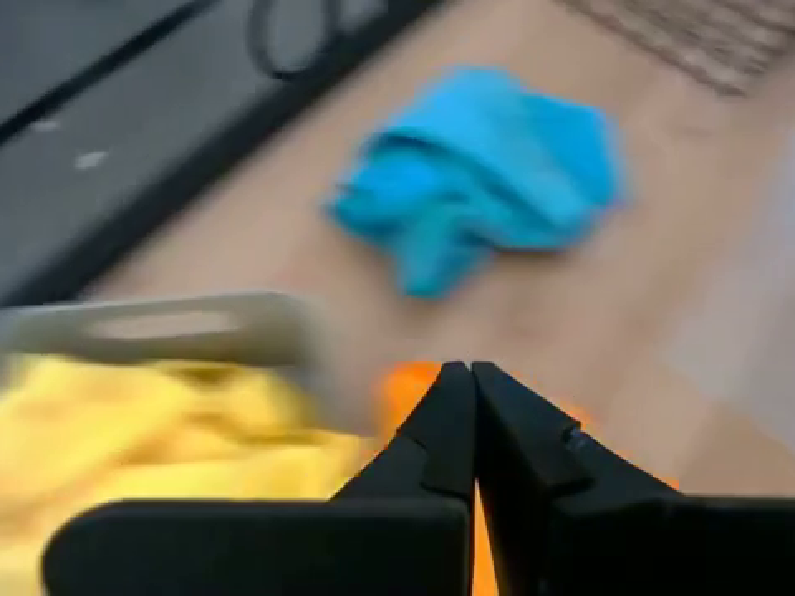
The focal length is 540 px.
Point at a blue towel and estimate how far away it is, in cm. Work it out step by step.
Pixel: (489, 174)
Opposite edges: (411, 105), (548, 249)
Size in pixels = sqrt((548 - 411)**2 + (249 - 105)**2) = 199 px
True size ~ 11.4 cm
Depth = focal length * true size / size in pixels = 540 * 11.4 / 199 = 30.9 cm
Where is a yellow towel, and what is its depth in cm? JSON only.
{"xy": [91, 432], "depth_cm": 17.3}
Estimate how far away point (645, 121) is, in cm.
37.5
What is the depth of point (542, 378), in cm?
29.1
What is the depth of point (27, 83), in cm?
146.2
